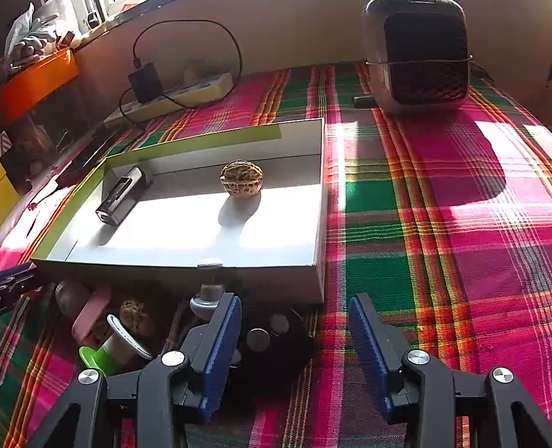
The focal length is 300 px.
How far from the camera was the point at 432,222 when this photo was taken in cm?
17.5

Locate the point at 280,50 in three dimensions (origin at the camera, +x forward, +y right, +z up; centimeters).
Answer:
(47.9, 0.5, 32.1)

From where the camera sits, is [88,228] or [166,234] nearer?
[166,234]

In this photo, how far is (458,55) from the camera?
223mm

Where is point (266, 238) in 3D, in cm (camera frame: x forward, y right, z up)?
(19.7, -0.6, -1.0)

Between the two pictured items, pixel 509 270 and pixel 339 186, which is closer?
pixel 509 270

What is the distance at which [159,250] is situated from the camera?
0.21 meters

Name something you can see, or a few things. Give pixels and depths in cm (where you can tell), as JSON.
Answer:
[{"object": "small bottle", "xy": [208, 290], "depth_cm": 13.8}, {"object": "box", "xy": [318, 213]}, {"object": "heater", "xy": [418, 54], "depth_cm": 23.0}, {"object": "green spool", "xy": [112, 350], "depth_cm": 13.1}]

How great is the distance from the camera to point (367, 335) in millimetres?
88

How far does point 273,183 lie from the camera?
23.7cm

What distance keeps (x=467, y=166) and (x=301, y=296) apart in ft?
0.59

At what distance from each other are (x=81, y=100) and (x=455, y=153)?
0.74m

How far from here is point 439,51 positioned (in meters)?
0.22

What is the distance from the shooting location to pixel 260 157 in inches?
10.35

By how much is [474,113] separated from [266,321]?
32.5 cm

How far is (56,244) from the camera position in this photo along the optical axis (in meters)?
0.22

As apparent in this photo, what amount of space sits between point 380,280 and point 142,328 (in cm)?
13.5

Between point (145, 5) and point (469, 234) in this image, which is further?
point (145, 5)
